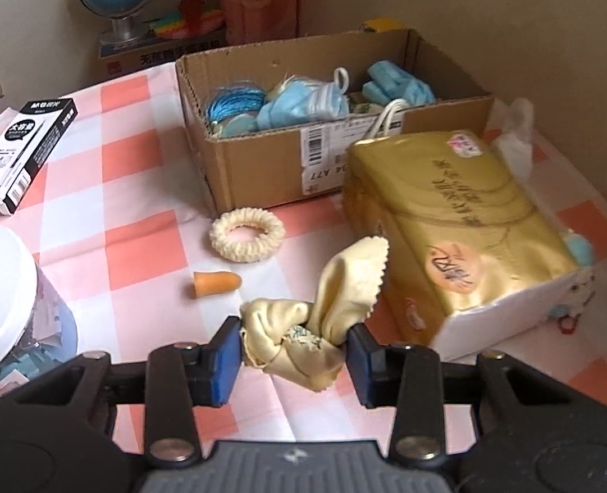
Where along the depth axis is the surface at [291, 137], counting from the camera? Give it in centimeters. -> 25.4 cm
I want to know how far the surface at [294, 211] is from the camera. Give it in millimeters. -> 299 mm
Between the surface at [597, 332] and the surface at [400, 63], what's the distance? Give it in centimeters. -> 31.1 cm
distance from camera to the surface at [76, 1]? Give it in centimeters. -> 91.6 cm
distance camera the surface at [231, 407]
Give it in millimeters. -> 210 mm
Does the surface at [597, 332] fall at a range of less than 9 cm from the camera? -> no
